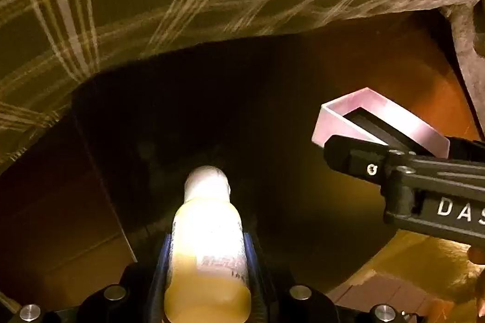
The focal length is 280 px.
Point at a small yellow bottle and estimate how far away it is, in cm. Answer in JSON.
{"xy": [206, 296], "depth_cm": 8.7}
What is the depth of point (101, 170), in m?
0.159
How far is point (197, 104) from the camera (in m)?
0.184
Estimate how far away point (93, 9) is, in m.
0.062
